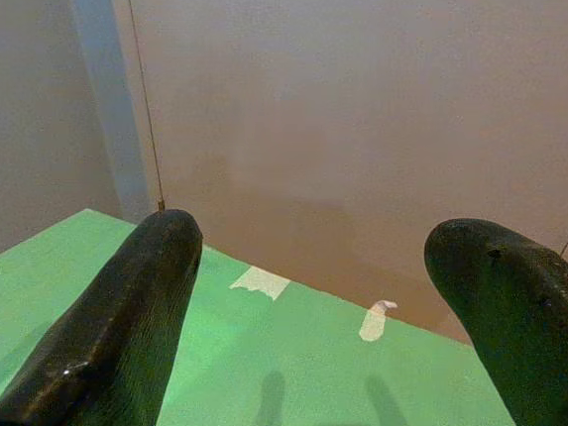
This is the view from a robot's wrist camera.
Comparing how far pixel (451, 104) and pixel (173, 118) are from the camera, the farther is pixel (173, 118).
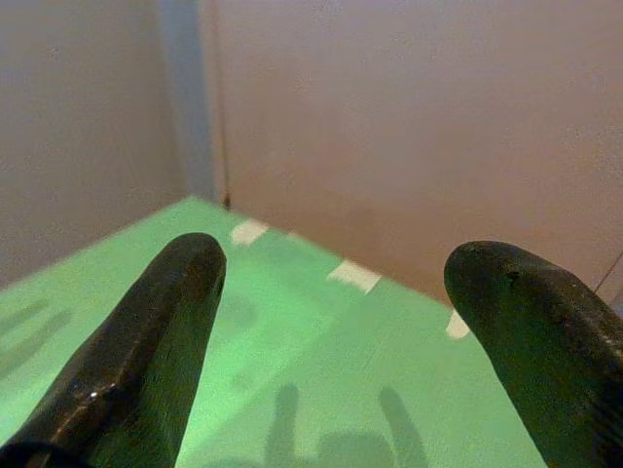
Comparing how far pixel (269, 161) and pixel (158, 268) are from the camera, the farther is pixel (269, 161).
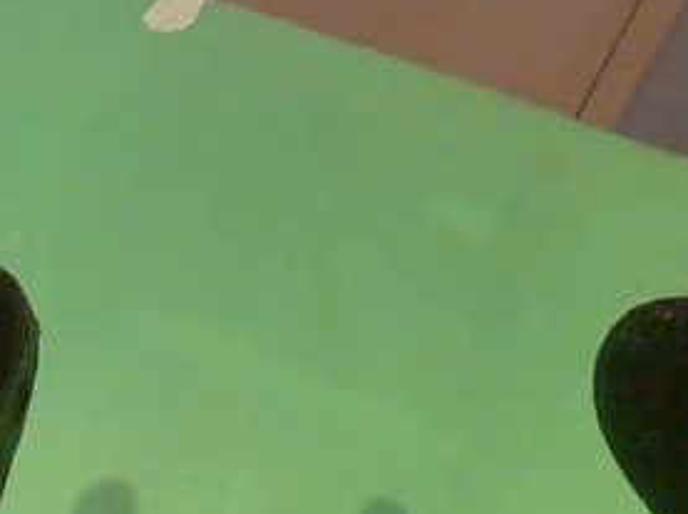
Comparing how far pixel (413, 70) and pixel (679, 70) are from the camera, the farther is pixel (679, 70).
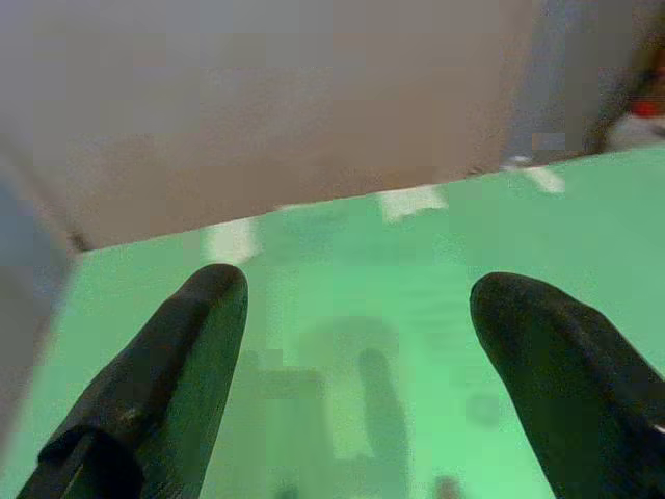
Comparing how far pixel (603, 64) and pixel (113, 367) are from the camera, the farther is pixel (603, 64).
